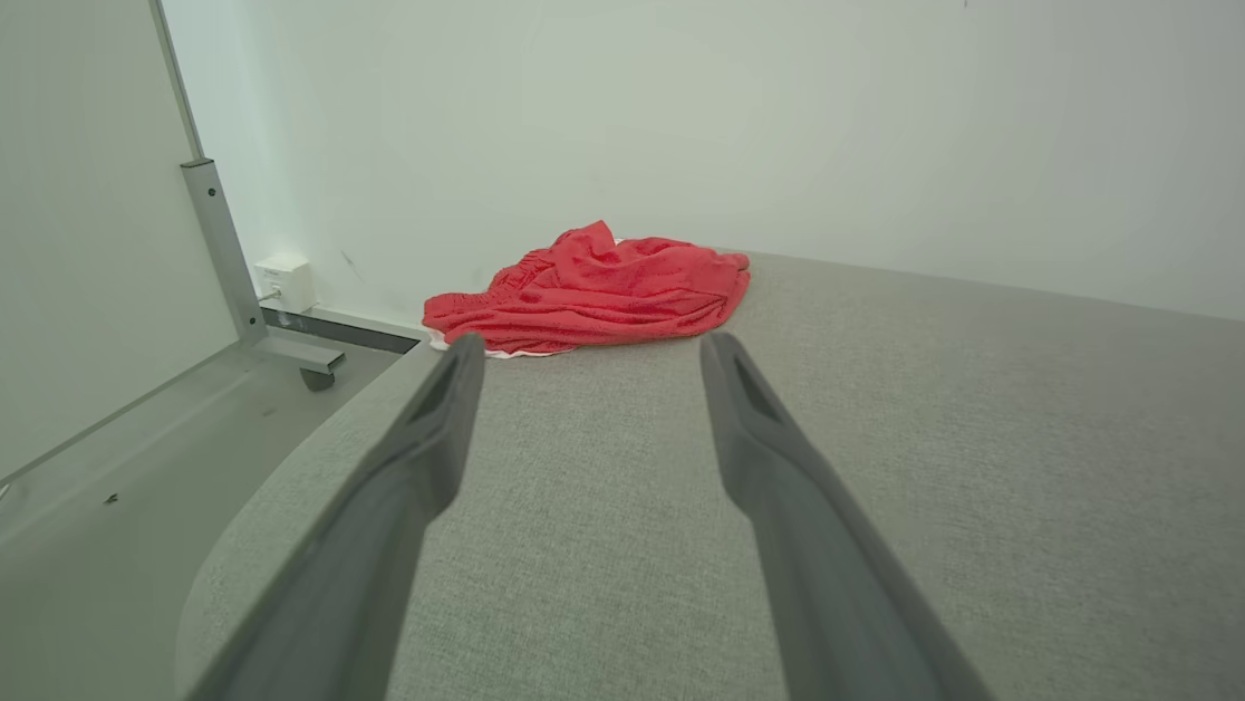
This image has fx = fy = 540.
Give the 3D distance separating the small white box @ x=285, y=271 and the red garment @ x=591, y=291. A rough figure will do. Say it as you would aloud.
Seven hundred ninety-one millimetres
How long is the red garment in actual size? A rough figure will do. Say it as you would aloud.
Two hundred fifty-one millimetres
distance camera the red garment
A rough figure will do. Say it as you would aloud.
Three hundred eighty-nine millimetres
